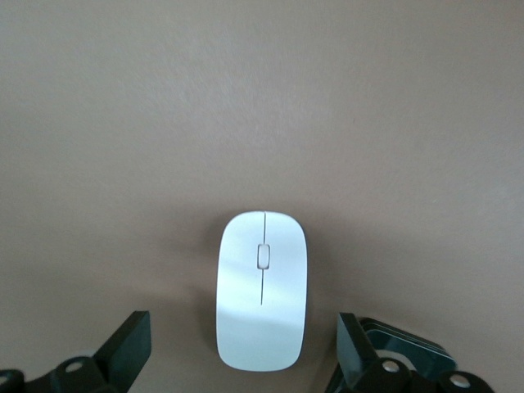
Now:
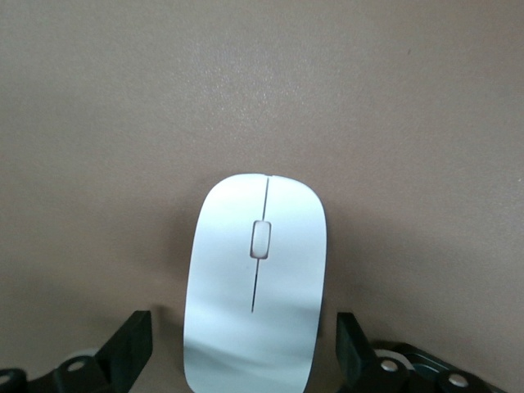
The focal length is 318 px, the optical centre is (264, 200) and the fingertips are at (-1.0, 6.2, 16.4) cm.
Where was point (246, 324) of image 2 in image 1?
[257, 313]
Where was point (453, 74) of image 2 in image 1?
[384, 134]
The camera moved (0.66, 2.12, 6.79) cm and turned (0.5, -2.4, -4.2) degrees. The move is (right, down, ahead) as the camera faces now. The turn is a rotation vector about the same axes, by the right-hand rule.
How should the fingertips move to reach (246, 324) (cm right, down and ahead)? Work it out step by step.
In image 1: (257, 313)
Lens distortion: small
With the camera's turn undone = (257, 313) rotated by (-0.5, 2.4, 4.2) degrees = (262, 316)
Shift in x = 262 - 246 = 16 px
Pixels from centre = 262 - 264 = -2 px
Depth = (focal length × move right - pixels from centre × move ahead) / shift = (318 × 0.66 - (-2) × 6.79) / 16 = (209.88 - (-13.58)) / 16 = 223.46 / 16 = 14.0 cm
Right of the camera = (x - centre x) × depth / focal length = (246 - 264) × 14.0 / 318 = -0.8 cm
Down from the camera = (y - centre y) × depth / focal length = (324 - 200) × 14.0 / 318 = 5.5 cm
Offset = (right, down, depth) - fingertips = (-0.8, 5.5, 14.0) - (-1.0, 6.2, 16.4) = (0.2, -0.7, -2.4) cm
If I closed now, would that point be between the fingertips? yes
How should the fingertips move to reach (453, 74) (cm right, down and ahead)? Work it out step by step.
In image 1: (384, 134)
Lens distortion: small
With the camera's turn undone = (384, 134) rotated by (-0.5, 2.4, 4.2) degrees = (404, 145)
Shift in y = 145 - 74 = 71 px
Pixels from centre = 145 - 200 = -55 px
Depth = (focal length × move down - pixels from centre × move ahead) / shift = (318 × 2.12 - (-55) × 6.79) / 71 = (674.16 - (-373.45)) / 71 = 1047.61 / 71 = 14.8 cm
Right of the camera = (x - centre x) × depth / focal length = (453 - 264) × 14.8 / 318 = 8.8 cm
Down from the camera = (y - centre y) × depth / focal length = (74 - 200) × 14.8 / 318 = -5.9 cm
Offset = (right, down, depth) - fingertips = (8.8, -5.9, 14.8) - (-1.0, 6.2, 16.4) = (9.8, -12.1, -1.6) cm
If I closed now, would that point be between the fingertips? no
